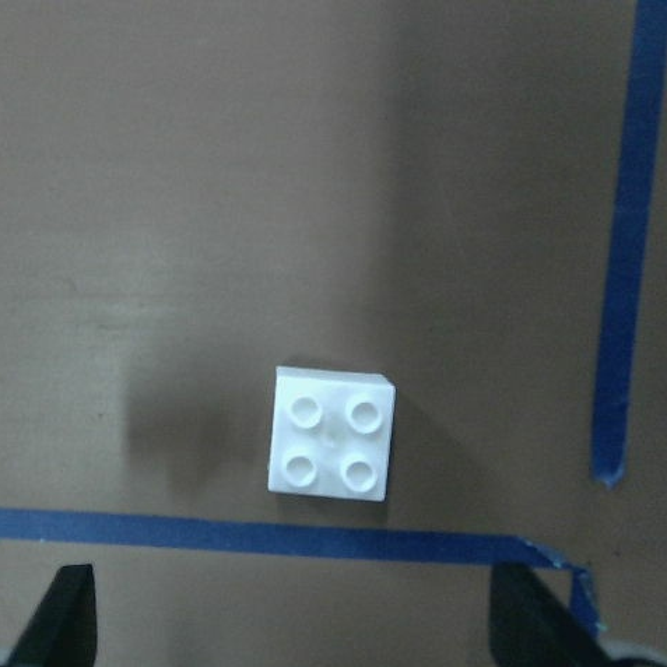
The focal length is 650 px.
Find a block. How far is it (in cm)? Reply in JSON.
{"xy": [333, 418], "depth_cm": 17.8}
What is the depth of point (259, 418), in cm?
19.6
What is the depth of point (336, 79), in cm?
18.3
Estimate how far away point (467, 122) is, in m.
0.183
